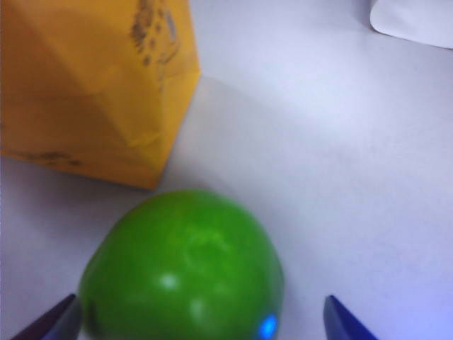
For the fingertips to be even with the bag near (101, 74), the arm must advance 4.7 centimeters.
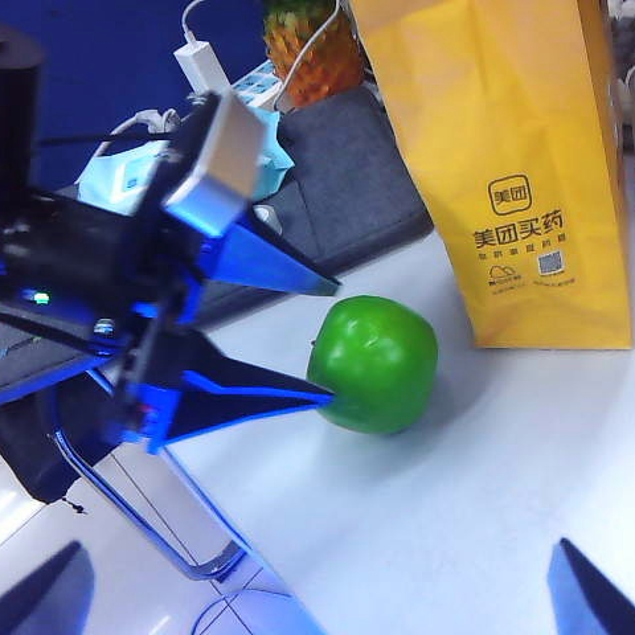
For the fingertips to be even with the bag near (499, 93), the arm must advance 21.1 centimeters.
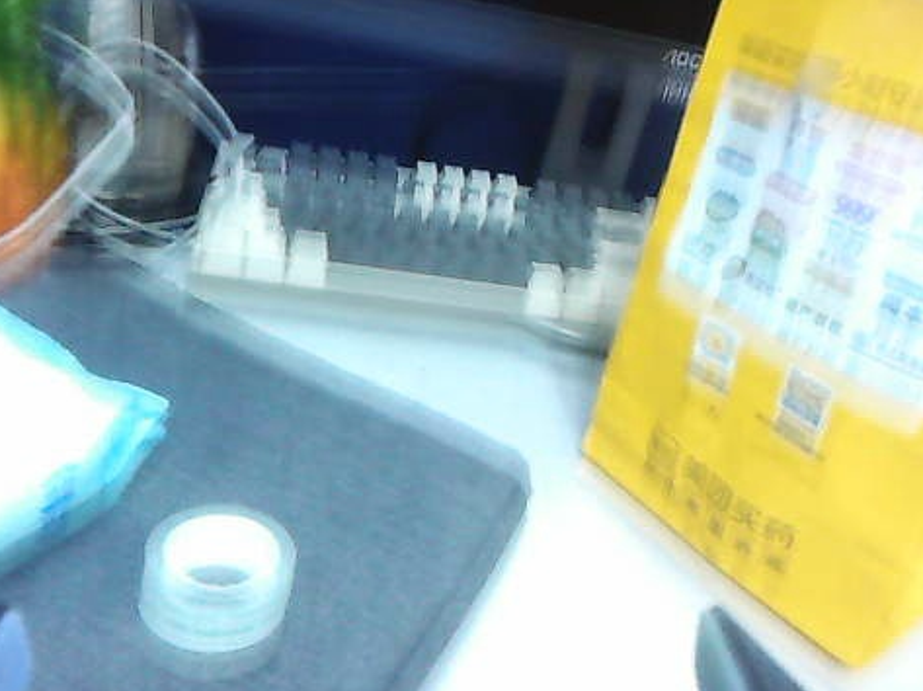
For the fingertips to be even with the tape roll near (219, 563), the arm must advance 13.3 centimeters.
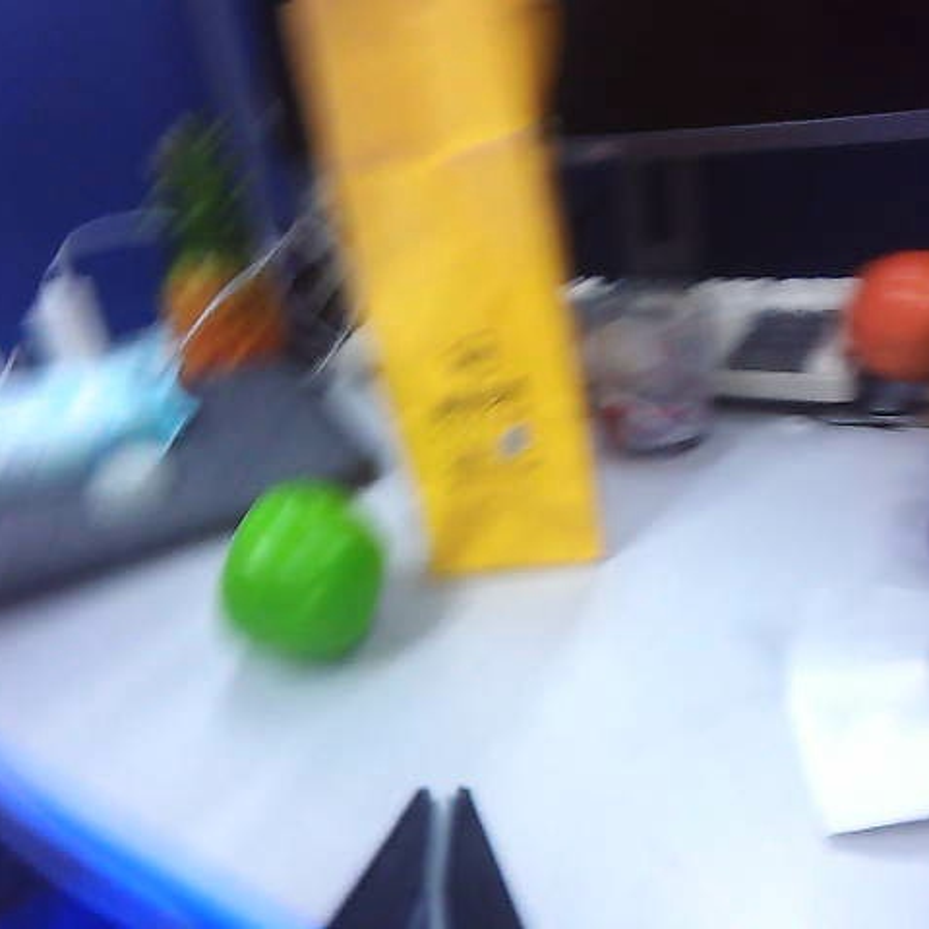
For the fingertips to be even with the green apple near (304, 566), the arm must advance 24.5 centimeters.
